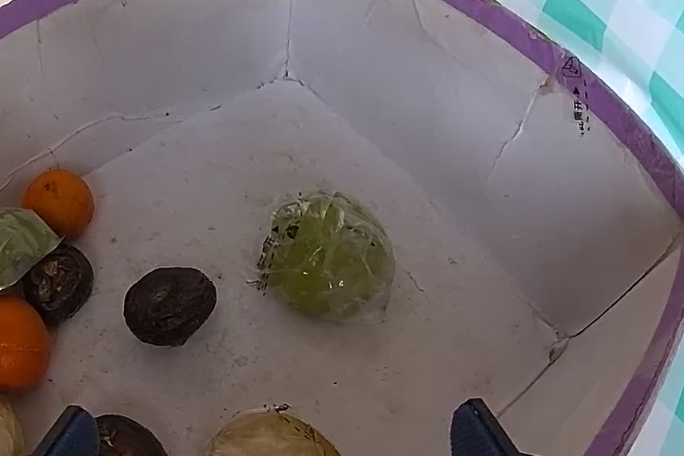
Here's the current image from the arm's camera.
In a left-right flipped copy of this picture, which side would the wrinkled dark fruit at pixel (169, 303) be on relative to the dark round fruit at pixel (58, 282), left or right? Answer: Left.
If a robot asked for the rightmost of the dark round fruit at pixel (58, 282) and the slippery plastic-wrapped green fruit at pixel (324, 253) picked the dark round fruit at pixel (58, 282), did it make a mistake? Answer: Yes.
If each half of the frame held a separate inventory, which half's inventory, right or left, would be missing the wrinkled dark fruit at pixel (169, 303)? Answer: Right.
